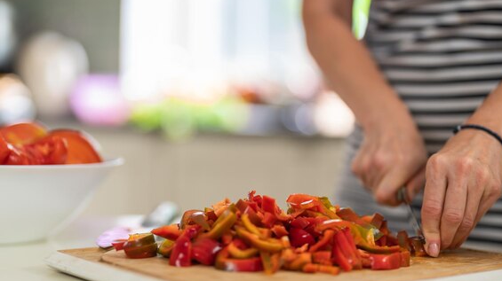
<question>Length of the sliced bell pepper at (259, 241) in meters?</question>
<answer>A ruler laid along the sliced bell pepper at (259, 241) would read about 0.05 meters.</answer>
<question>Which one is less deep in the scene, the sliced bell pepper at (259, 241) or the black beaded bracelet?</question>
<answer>Checking the sliced bell pepper at (259, 241) against the black beaded bracelet, the one with less depth is the sliced bell pepper.</answer>
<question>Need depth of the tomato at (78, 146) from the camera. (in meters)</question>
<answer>The z-distance from the camera to the tomato at (78, 146) is 1.46 meters.</answer>
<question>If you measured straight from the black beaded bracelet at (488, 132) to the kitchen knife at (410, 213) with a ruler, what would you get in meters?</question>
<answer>The actual distance between the black beaded bracelet at (488, 132) and the kitchen knife at (410, 213) is close to 0.15 meters.</answer>
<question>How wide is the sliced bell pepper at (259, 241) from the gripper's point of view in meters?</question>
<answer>Edge to edge, the sliced bell pepper at (259, 241) spans 0.01 meters.</answer>
